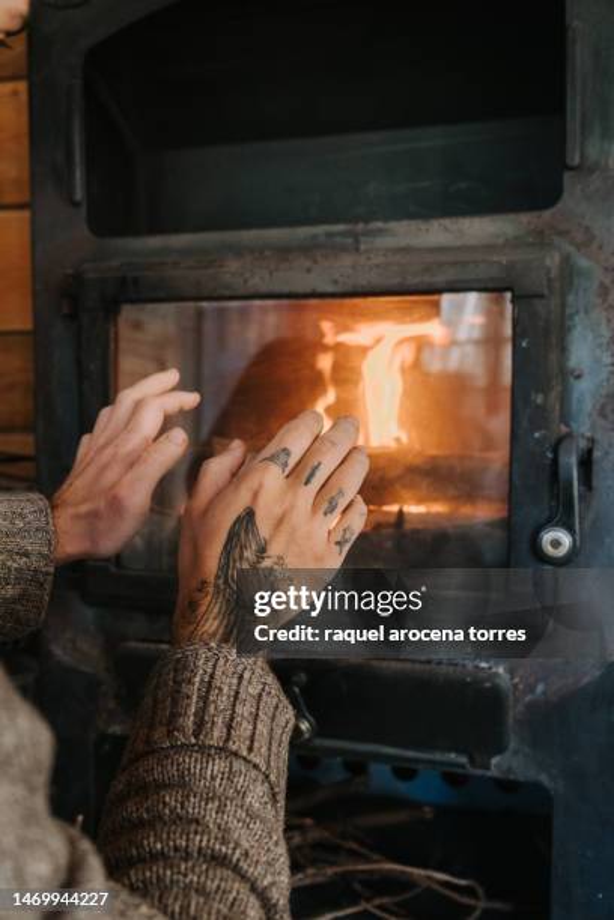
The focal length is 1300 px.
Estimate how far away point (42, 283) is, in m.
1.289
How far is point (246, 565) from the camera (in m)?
0.980
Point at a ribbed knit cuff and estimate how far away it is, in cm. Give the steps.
Pixel: (217, 710)
Edge pixels: (148, 690), (291, 731)
Apparent span = sqrt((291 - 148)^2 + (731 - 690)^2) = 149 px
Real span: about 10.1 cm
Depth = focal length * real span / apparent span = 1300 * 10.1 / 149 = 88.1 cm
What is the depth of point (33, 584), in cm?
109.5
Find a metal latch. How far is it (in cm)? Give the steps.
Pixel: (568, 508)
Edge pixels: (557, 564), (572, 435)
Apparent span = sqrt((572 - 557)^2 + (564 - 435)^2) = 130 px
Real span: about 11.4 cm
Depth = focal length * real span / apparent span = 1300 * 11.4 / 130 = 114.0 cm
